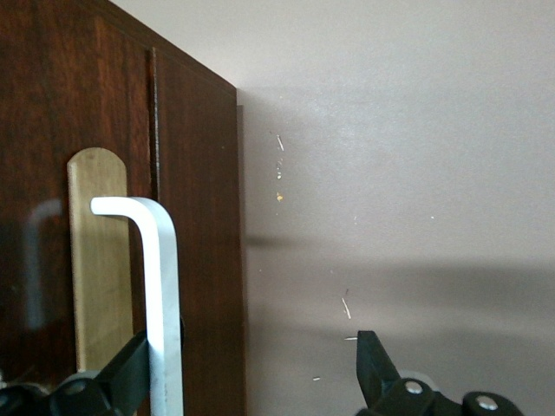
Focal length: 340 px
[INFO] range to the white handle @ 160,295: 5.2 inches
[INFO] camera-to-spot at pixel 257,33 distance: 10.8 inches
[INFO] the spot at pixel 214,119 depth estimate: 9.5 inches
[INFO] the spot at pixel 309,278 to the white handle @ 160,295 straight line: 6.2 inches
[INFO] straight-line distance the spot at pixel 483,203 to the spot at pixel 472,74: 3.5 inches
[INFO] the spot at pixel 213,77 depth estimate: 9.6 inches
